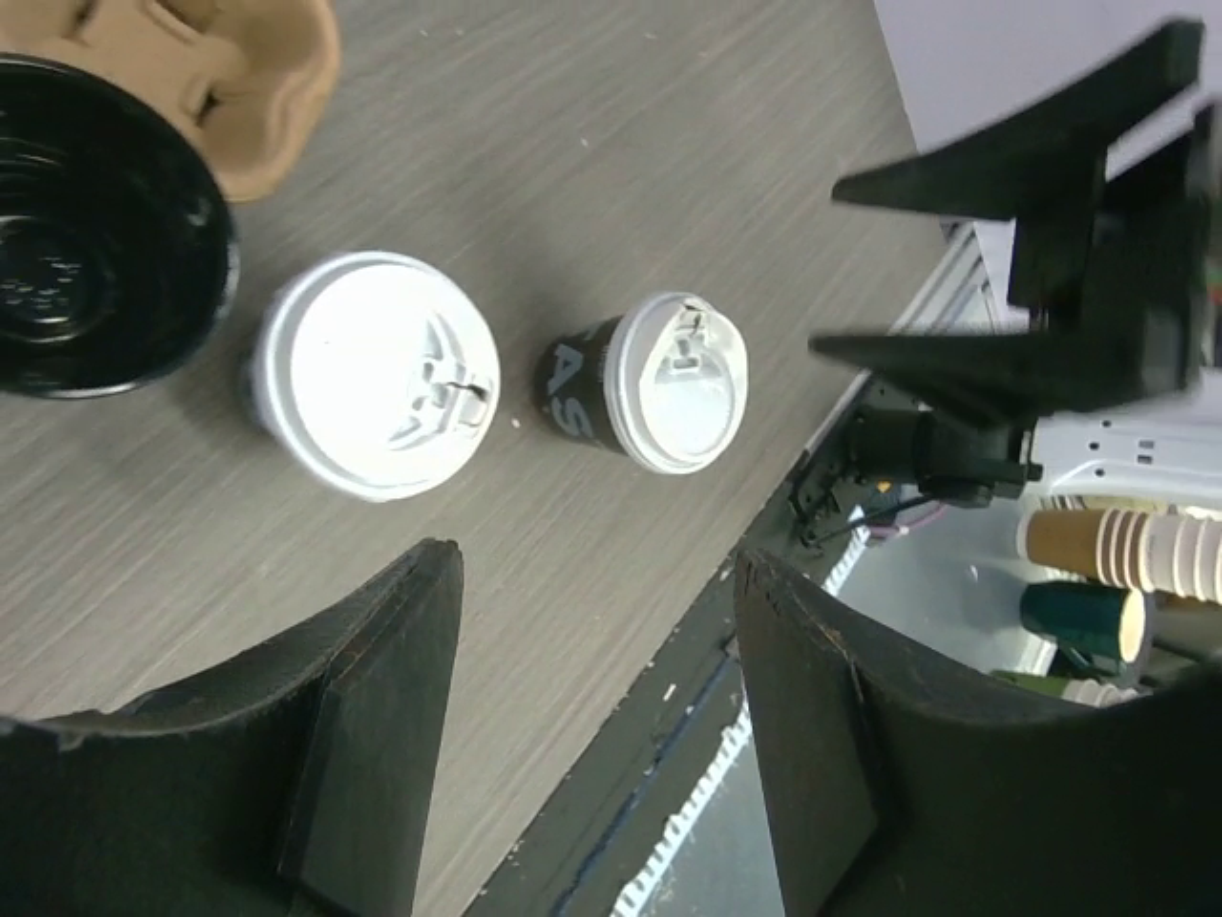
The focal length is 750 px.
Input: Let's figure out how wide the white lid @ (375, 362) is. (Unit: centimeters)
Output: Looks like 8.6 centimeters.
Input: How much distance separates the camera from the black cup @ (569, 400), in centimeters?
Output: It's about 38.7 centimeters away.
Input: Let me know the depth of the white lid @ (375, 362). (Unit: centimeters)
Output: It's roughly 26.5 centimeters from the lens.
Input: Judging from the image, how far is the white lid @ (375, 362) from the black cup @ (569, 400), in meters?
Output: approx 0.137 meters
